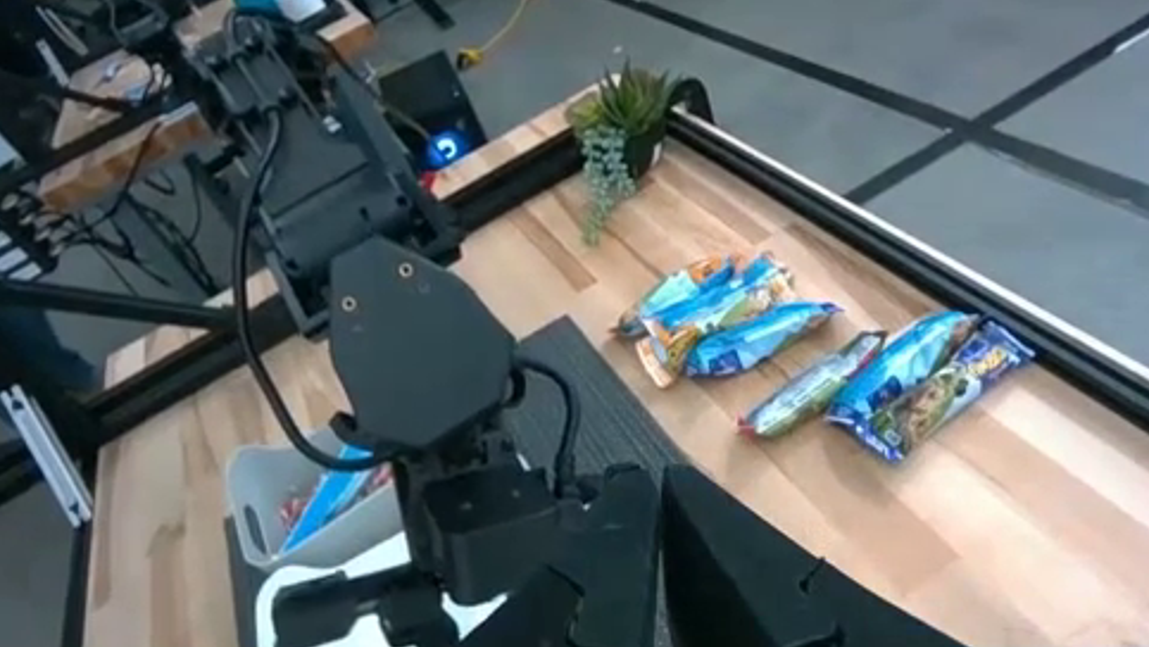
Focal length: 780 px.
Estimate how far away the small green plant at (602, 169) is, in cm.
80.2
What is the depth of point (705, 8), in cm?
322.1
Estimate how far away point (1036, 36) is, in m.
2.288
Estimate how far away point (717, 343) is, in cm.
60.5
